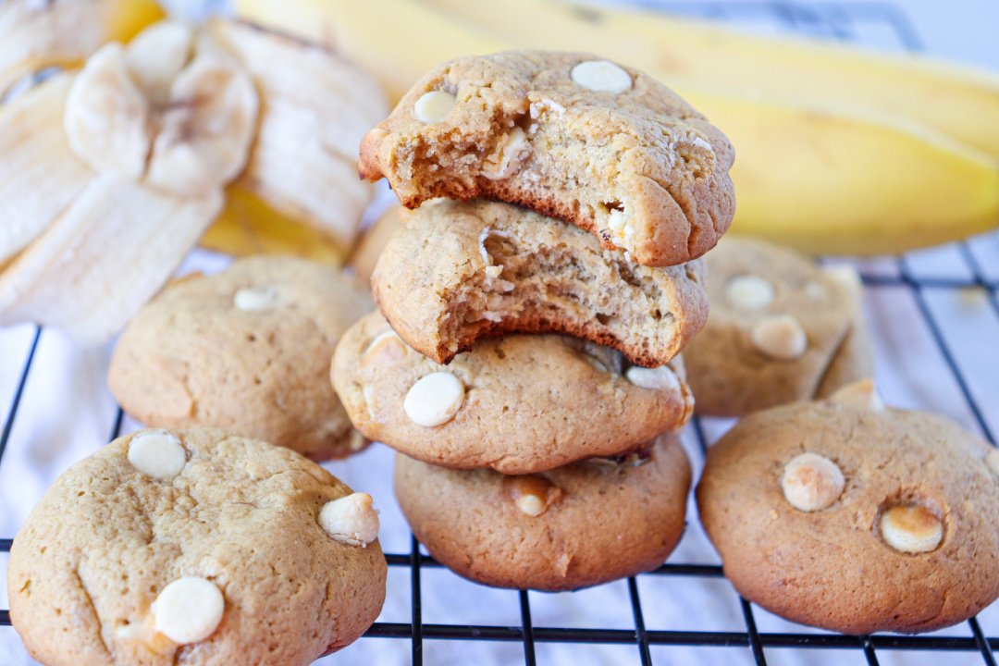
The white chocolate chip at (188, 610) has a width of 0.011 metres.
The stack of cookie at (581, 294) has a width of 0.059 metres.
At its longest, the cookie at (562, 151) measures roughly 0.056 metres.
